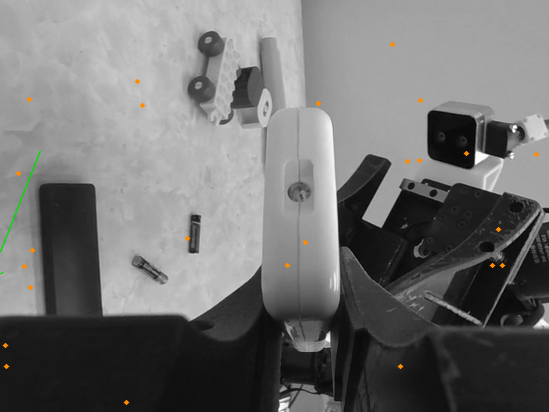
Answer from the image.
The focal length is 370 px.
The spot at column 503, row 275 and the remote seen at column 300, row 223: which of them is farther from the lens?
The spot at column 503, row 275.

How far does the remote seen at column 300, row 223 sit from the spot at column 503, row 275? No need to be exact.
169 mm.

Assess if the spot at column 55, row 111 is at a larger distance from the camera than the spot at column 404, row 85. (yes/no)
No.

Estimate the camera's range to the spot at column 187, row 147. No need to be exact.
422 mm.

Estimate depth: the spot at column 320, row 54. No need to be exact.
871 mm.

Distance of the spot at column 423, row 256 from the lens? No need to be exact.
242 mm.

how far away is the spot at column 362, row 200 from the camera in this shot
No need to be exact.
279 mm.

